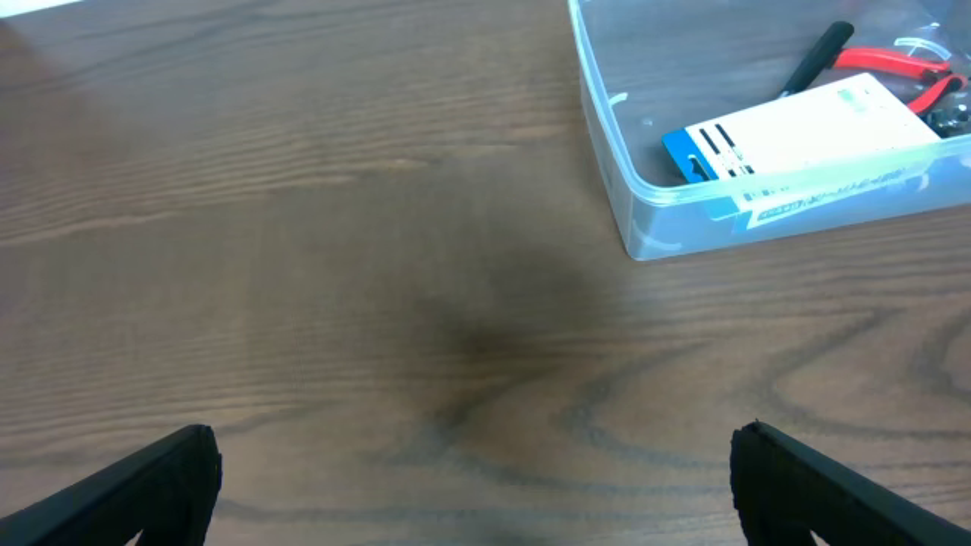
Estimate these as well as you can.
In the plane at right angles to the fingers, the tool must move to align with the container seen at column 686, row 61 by seventeen centimetres right and five centimetres up.
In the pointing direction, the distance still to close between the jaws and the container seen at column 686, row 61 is thirty-eight centimetres.
